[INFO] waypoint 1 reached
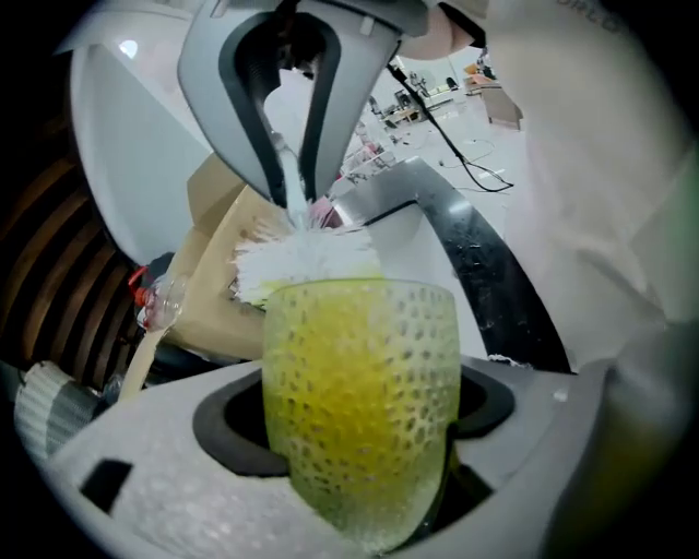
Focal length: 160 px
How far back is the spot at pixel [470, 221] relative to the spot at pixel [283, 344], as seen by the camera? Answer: 0.19 m.
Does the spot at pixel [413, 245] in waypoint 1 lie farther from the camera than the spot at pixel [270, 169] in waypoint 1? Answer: Yes.
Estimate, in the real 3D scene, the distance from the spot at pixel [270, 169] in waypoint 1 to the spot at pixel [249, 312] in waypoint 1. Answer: 0.37 m.
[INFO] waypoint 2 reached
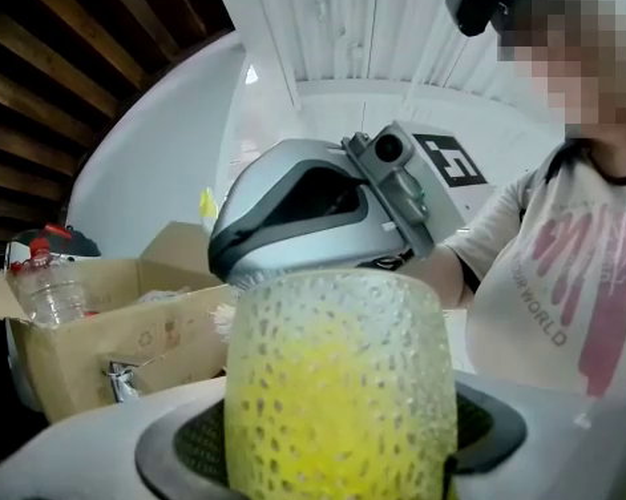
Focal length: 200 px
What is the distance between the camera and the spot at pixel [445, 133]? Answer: 0.14 m.
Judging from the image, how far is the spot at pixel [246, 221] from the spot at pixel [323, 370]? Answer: 0.06 m.
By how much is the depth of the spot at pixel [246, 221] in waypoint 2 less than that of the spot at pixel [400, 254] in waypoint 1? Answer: 0.25 m.
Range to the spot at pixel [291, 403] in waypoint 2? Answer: 0.06 m.
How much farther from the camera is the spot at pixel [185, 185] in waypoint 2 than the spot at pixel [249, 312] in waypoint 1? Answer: 0.62 m.
